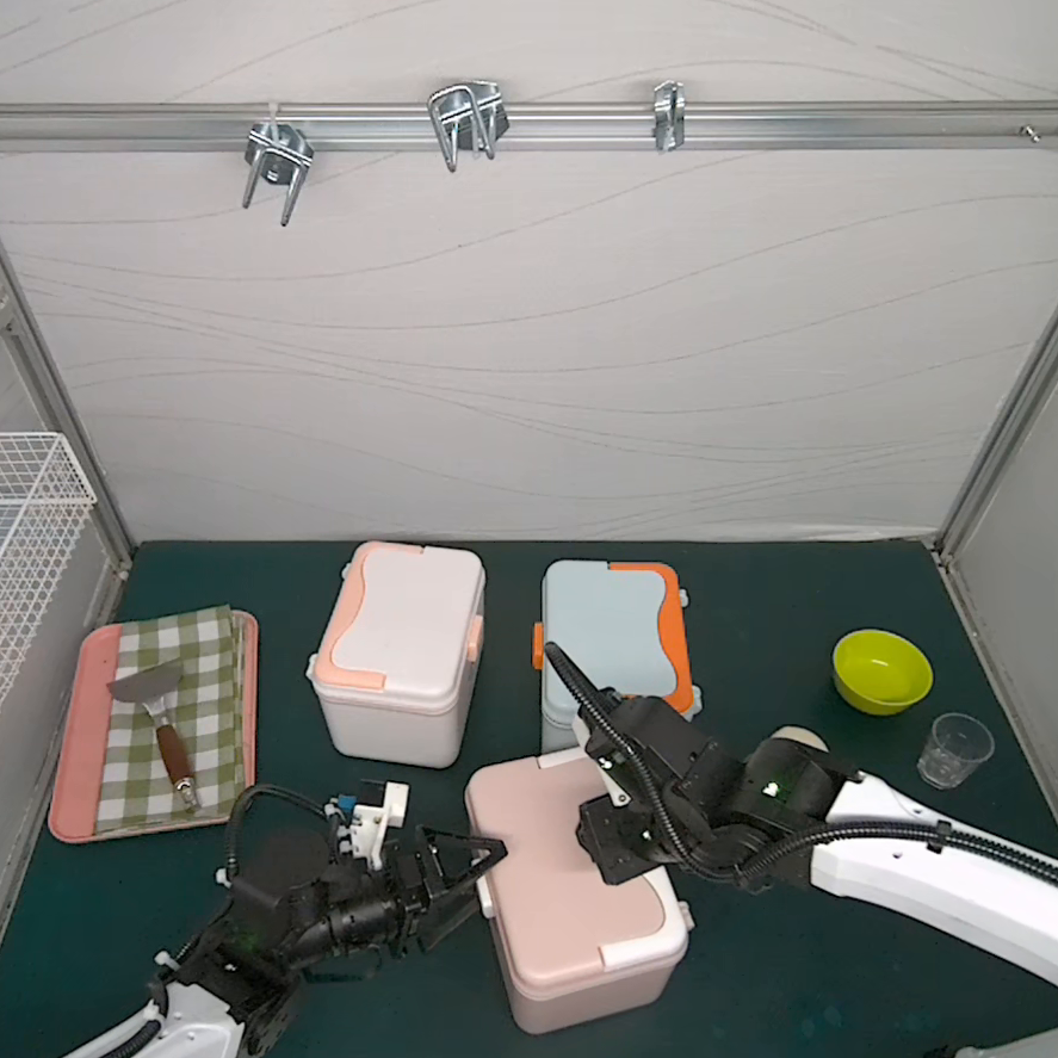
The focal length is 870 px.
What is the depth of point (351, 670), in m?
0.927
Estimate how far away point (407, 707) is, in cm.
91.5
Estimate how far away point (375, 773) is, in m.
1.041
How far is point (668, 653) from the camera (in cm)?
92.5
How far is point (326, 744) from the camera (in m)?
1.010
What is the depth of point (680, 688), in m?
0.896
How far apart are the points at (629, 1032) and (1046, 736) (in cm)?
66.4
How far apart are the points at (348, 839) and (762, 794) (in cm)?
38.2
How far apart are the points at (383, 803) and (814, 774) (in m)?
0.391
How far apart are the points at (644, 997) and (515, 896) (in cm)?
18.8
